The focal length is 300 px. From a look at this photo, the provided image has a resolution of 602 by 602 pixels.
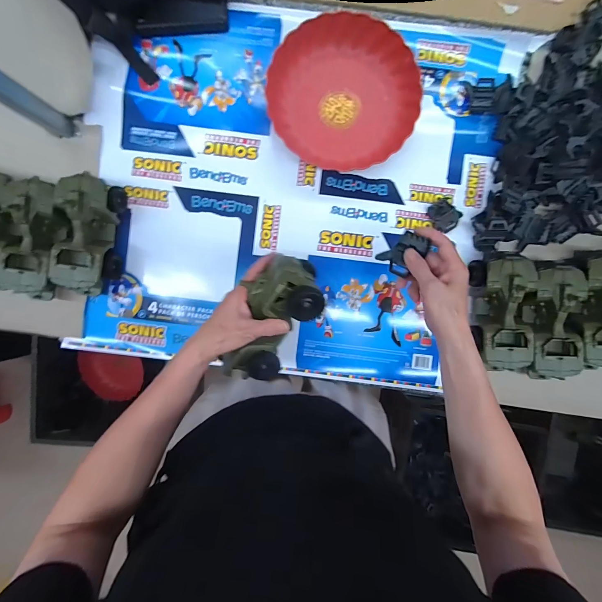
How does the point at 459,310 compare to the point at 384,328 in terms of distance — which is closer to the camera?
the point at 459,310

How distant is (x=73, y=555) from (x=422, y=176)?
2.131ft

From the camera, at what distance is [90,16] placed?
0.46 meters

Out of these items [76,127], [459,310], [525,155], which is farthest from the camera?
[76,127]

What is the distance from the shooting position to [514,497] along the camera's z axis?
311 millimetres

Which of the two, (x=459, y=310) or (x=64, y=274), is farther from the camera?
(x=64, y=274)

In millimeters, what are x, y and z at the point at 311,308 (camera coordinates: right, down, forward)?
(12, 9, 353)

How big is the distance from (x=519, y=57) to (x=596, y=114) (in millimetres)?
157

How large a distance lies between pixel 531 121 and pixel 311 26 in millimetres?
382

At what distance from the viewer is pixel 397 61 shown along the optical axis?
48.4cm

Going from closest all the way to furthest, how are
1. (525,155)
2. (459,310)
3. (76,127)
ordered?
(459,310), (525,155), (76,127)

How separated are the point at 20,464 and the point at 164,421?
172.8 centimetres

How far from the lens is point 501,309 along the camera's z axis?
1.578 ft

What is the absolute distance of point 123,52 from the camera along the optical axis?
506mm

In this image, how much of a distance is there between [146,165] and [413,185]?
46.7 centimetres

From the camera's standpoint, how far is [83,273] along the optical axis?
1.555 feet

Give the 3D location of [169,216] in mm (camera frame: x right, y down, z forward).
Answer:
(-232, -149, 532)

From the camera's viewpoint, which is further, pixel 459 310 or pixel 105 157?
pixel 105 157

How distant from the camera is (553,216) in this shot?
507 mm

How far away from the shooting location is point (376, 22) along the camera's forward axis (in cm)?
46.4

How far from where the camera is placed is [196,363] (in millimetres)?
350

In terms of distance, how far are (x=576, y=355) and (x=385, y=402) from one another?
75.7 cm

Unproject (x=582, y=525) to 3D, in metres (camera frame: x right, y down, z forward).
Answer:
(1.010, 0.803, 1.091)
